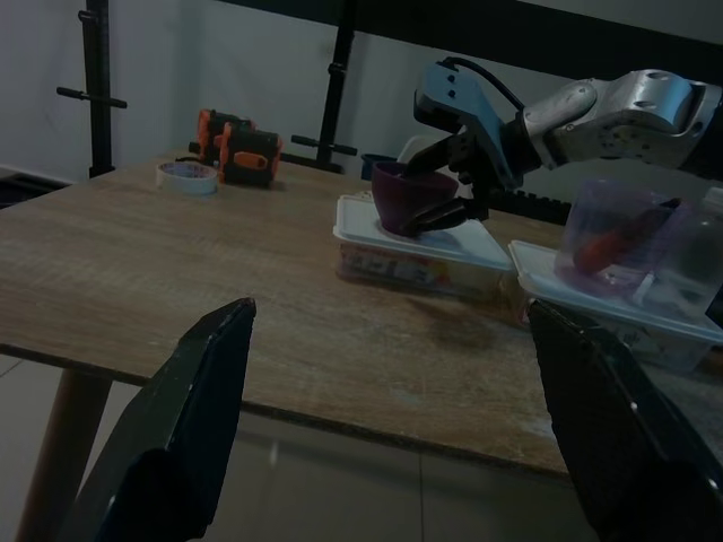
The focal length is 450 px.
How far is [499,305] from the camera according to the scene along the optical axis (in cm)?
50.2

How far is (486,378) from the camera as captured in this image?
372 millimetres

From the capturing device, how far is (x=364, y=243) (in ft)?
1.493

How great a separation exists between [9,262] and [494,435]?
1.309 feet

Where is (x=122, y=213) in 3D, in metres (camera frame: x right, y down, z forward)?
(-0.272, -0.065, 0.498)

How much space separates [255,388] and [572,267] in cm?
33.6

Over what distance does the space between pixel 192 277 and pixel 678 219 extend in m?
0.443

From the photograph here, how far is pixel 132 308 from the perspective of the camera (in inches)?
13.78

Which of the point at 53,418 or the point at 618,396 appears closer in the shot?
the point at 618,396

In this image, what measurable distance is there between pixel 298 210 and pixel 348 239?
205 millimetres

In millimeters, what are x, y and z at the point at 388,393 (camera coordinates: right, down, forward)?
(14, 87, 329)

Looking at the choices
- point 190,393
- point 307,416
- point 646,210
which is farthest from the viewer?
point 646,210

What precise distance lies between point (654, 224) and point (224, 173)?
1.760ft

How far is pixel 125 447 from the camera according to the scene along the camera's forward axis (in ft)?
0.209

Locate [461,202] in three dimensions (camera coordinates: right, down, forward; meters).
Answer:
(0.084, -0.063, 0.413)

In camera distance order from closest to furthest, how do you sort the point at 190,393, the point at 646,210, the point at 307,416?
the point at 190,393, the point at 307,416, the point at 646,210

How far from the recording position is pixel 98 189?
0.545 meters

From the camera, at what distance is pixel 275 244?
514 mm

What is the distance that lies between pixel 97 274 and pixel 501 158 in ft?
1.147

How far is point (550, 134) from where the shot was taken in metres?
0.361

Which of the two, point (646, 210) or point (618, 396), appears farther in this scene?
point (646, 210)

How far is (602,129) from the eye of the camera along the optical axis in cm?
34.0

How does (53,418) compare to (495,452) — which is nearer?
(495,452)
